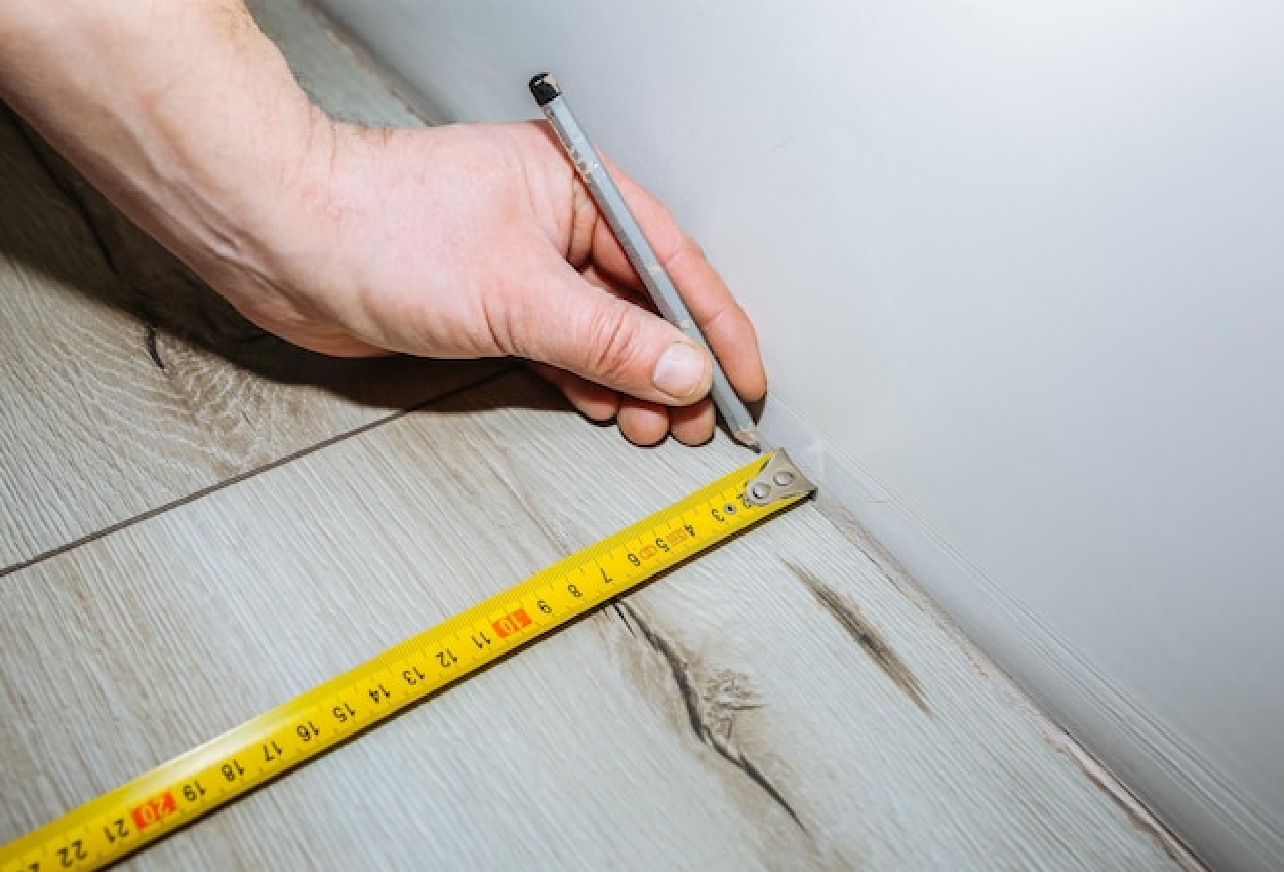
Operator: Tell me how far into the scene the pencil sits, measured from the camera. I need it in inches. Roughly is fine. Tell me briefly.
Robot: The pencil lies at roughly 13 inches from the camera.
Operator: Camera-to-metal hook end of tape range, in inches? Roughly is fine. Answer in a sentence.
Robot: In camera coordinates, the metal hook end of tape has a depth of 13 inches.
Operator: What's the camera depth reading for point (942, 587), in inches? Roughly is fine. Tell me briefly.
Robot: The distance from the camera to point (942, 587) is 12 inches.
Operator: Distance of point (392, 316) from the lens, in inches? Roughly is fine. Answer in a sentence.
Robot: Seen from the camera, point (392, 316) lies at a depth of 12 inches.
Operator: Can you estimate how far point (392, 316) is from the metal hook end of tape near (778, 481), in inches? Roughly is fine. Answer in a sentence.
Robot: Between the metal hook end of tape near (778, 481) and point (392, 316), the distance is 5 inches.
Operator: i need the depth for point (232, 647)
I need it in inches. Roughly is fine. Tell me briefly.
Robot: The distance between the lens and point (232, 647) is 12 inches.
